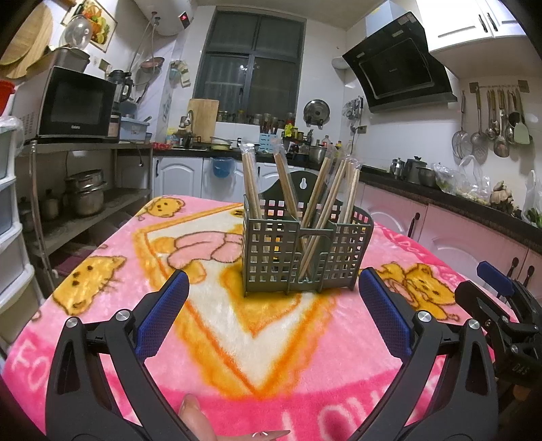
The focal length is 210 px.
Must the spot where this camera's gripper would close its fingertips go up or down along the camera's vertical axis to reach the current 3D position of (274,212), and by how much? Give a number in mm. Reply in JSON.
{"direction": "up", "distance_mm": 40}

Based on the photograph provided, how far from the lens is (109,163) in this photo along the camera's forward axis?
1.267 m

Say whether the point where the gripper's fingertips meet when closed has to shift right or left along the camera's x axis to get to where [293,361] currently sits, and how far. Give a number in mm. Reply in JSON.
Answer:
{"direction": "right", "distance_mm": 22}

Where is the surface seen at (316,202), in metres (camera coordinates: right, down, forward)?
(0.069, -0.021, 0.313)

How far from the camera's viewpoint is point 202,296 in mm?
246

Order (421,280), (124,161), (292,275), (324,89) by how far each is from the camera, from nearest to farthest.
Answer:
(292,275) < (421,280) < (124,161) < (324,89)

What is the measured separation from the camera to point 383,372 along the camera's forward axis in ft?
0.474

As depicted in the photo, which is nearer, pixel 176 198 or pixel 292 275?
pixel 292 275

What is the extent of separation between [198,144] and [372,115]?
168.1 cm

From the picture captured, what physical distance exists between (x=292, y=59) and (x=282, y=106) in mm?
665

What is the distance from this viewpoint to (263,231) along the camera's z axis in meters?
0.243

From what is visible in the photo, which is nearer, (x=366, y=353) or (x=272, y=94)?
(x=366, y=353)

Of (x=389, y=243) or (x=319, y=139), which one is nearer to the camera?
(x=389, y=243)

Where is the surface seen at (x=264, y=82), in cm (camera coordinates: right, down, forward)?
(-7.2, -150.3, 201.5)

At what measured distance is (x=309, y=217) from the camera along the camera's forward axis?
1.027 feet

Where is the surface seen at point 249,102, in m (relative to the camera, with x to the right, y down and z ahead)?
(-0.234, -1.246, 2.054)

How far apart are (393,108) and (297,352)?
178.4 cm

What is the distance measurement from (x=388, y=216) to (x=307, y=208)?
1.932ft

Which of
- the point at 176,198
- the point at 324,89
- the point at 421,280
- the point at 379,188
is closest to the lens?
the point at 421,280

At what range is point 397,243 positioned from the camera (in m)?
0.522

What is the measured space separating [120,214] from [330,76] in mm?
2481

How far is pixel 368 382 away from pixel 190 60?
2.585 m

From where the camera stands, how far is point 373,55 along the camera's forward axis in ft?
3.456

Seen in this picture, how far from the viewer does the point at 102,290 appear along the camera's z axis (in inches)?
7.87

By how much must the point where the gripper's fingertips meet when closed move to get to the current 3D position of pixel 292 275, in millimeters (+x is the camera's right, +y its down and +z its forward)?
(30, 45, 142)

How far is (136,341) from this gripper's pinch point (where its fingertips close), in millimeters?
91

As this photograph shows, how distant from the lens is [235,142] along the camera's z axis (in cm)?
200.3
